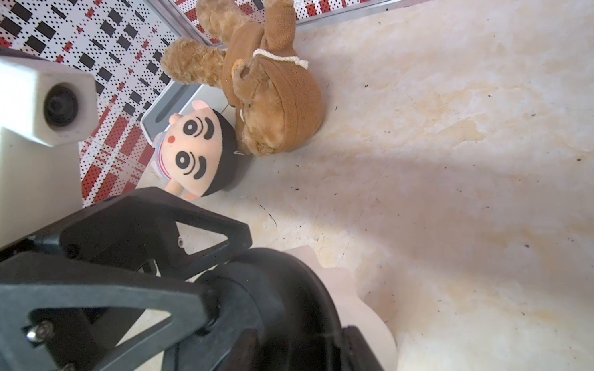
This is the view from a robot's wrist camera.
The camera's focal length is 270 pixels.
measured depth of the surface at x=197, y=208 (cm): 16.9
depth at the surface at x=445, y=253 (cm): 24.2
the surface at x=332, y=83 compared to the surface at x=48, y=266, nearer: surface at x=48, y=266
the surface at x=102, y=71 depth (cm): 57.8
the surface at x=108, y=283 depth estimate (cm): 10.1
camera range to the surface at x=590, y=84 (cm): 24.3
